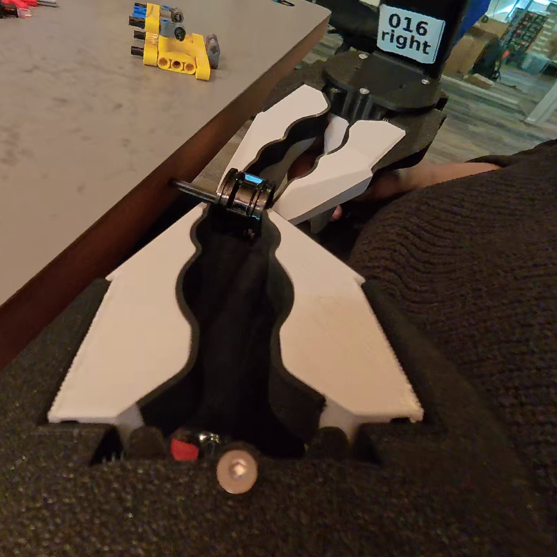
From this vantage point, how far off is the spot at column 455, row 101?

about 128 inches

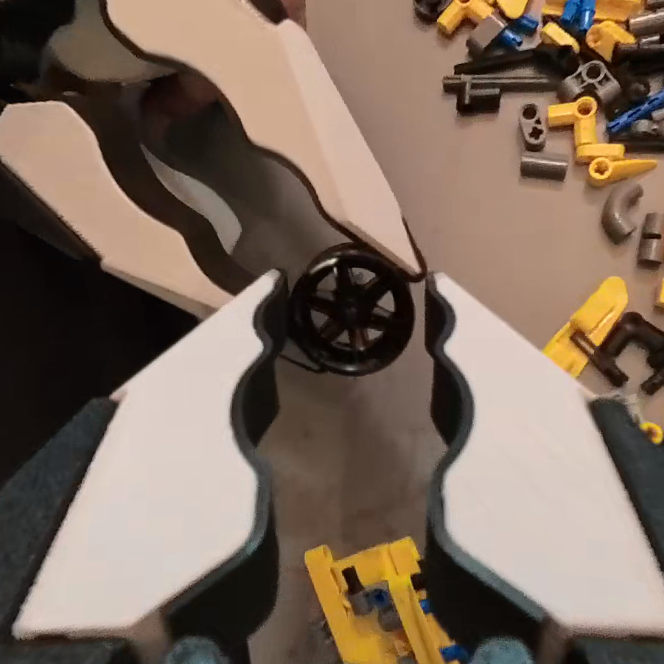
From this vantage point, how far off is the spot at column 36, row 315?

about 10 inches

